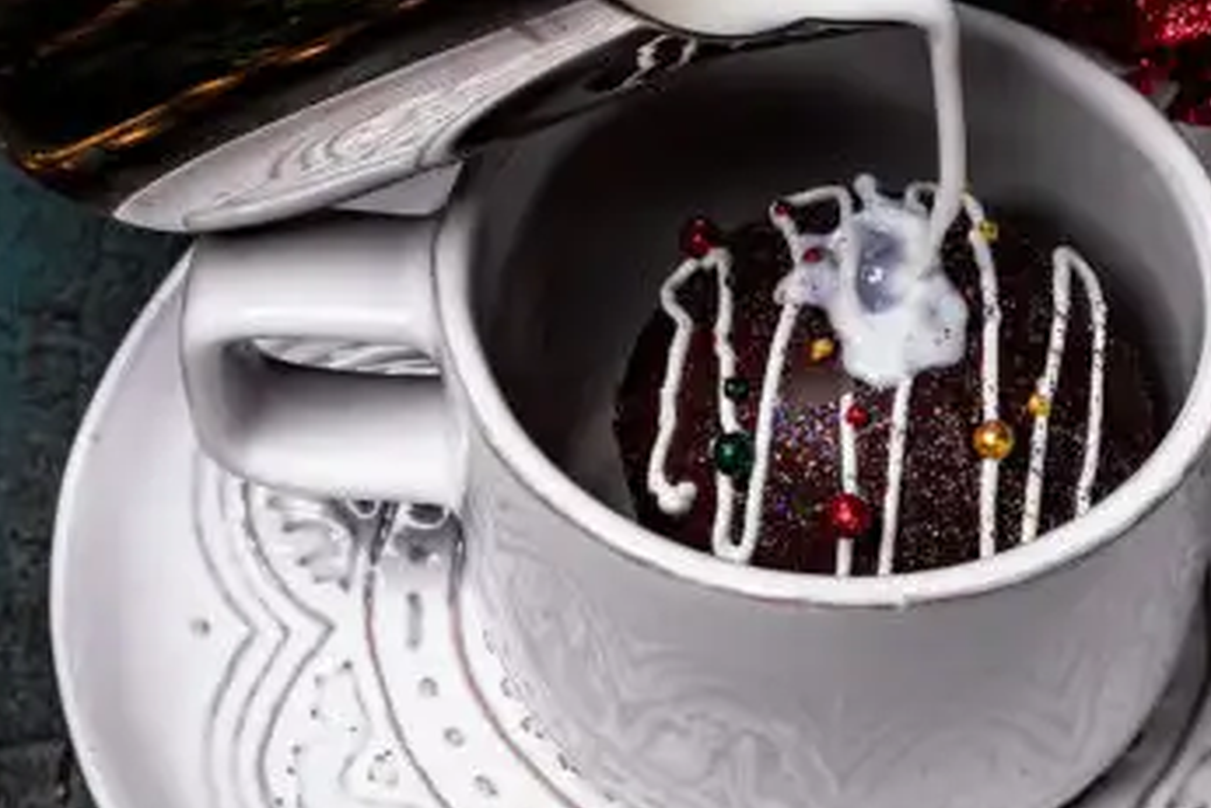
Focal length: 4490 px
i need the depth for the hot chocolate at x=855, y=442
about 56.0 centimeters
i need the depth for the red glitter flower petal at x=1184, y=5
about 60.5 centimeters
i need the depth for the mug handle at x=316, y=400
about 56.9 centimeters
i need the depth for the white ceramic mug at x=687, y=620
about 52.2 centimeters
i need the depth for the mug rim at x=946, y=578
about 51.2 centimeters
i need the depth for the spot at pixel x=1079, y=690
about 54.0 centimeters
